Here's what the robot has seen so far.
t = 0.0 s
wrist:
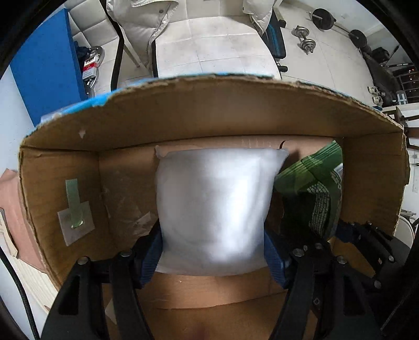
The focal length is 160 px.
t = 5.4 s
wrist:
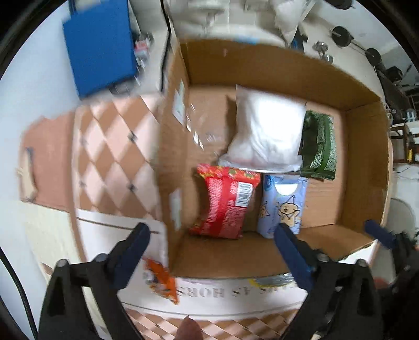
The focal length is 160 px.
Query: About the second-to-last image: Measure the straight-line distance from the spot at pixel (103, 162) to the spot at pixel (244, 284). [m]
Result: About 0.242 metres apart.
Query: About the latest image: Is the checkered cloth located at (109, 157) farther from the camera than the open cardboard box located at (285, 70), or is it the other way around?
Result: The checkered cloth is deeper.
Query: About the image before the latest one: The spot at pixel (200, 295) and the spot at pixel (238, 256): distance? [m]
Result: My estimate is 0.139 metres.
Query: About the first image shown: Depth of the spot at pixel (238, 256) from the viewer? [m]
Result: Approximately 0.102 metres.
